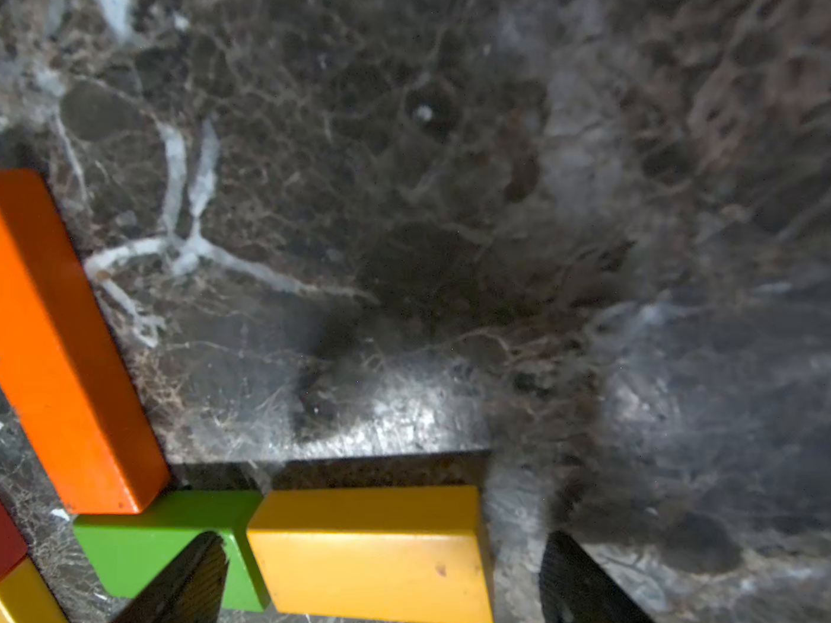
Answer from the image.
Operator: Robot, how far up or down in your own frame do you need to shift to line up with the amber block at 370,553?
Robot: down by 2 mm
Operator: Is the green block at 136,542 inside 100 mm of the manipulator's finger tips?
Options: Yes | No
Robot: Yes
